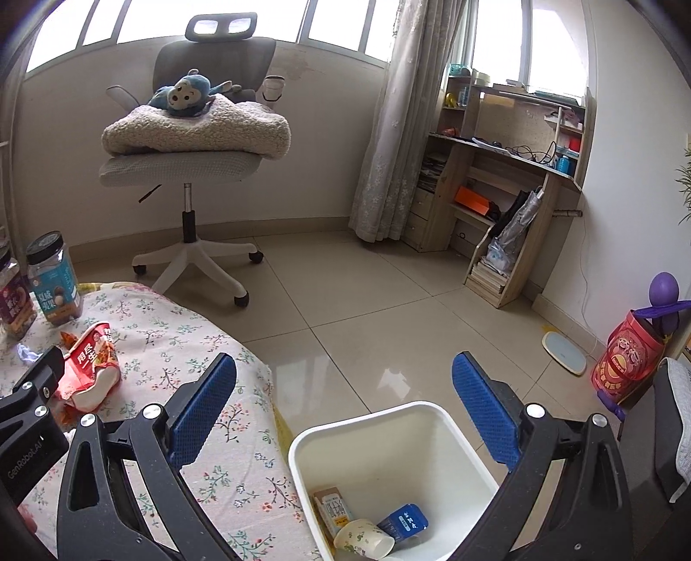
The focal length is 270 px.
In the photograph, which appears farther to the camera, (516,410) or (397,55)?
(397,55)

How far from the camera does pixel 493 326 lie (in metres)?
1.017

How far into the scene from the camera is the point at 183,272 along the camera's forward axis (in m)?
0.962

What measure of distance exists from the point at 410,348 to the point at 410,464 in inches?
19.46

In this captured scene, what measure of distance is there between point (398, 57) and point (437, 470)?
1.584 meters

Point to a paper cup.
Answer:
(363, 540)

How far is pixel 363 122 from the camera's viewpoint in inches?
52.71

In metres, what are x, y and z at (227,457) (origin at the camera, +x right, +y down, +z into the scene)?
(-0.131, 0.195, 0.227)

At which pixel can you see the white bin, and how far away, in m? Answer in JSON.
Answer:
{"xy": [376, 436], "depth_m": 0.326}

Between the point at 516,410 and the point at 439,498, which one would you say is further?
the point at 439,498

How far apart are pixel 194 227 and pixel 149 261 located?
263 millimetres

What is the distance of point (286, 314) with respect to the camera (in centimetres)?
87.9

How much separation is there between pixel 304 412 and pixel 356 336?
0.331 metres

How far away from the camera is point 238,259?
3.700ft

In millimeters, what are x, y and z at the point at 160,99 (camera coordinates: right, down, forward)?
(-536, -529, 488)

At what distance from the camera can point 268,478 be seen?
0.219 metres

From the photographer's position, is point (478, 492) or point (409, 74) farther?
point (409, 74)

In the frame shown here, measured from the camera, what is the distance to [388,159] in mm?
1215

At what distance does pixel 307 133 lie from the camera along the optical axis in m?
1.229
